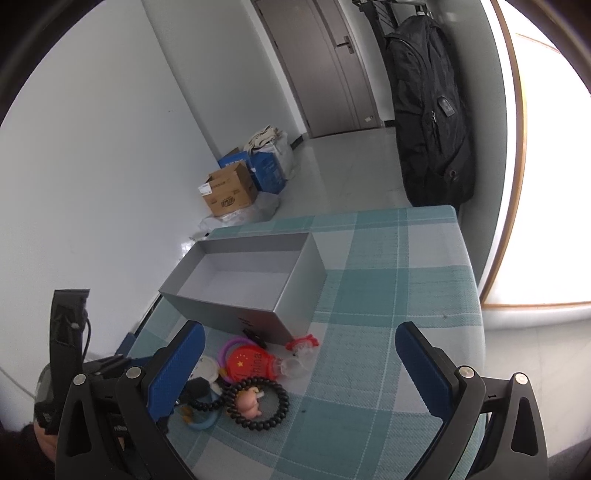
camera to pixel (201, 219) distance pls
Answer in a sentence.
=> Pixel (201, 219) appears at a camera distance of 124.5 cm.
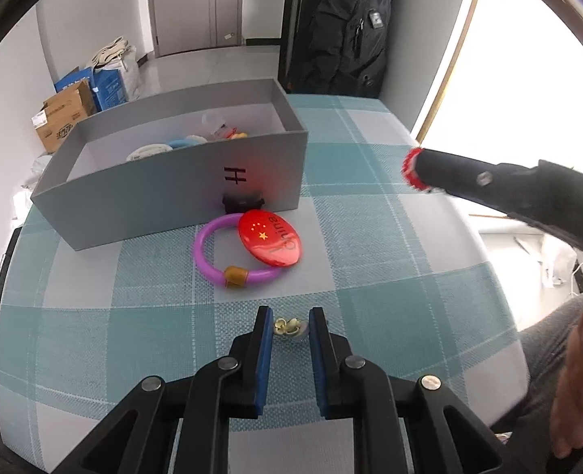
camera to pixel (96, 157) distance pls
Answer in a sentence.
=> Pixel (96, 157) appears at a camera distance of 17.3 cm.
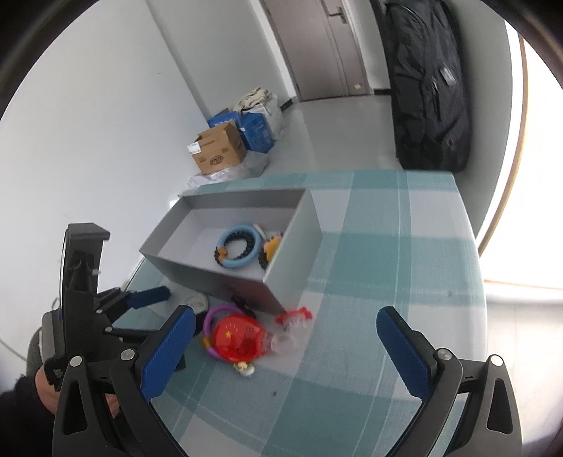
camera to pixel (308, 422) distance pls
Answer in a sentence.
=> Pixel (308, 422) appears at a camera distance of 11.4 cm.
